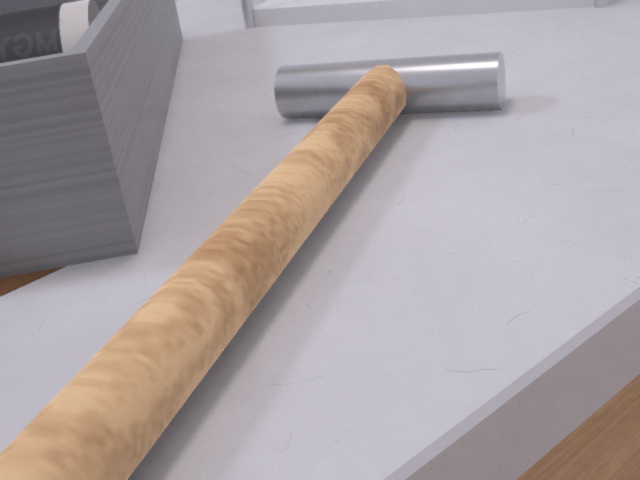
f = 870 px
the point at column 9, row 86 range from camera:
11.4 inches.
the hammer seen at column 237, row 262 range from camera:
9.8 inches.
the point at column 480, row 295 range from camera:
10.1 inches.
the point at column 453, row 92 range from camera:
15.8 inches.
